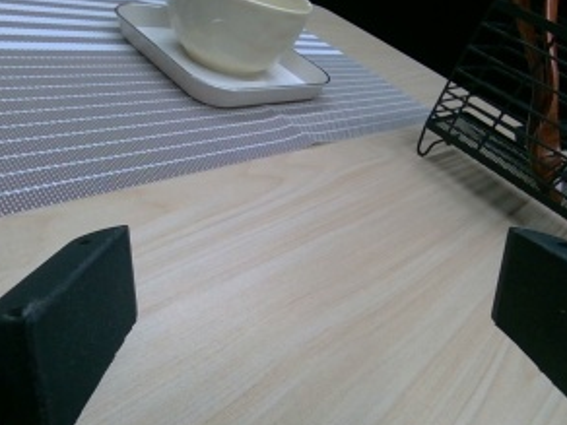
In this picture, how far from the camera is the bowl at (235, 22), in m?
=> 0.304
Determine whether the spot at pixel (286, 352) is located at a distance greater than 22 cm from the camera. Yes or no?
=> no
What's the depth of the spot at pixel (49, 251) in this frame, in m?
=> 0.166
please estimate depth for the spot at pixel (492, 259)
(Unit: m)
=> 0.274
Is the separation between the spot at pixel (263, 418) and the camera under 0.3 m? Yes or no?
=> yes
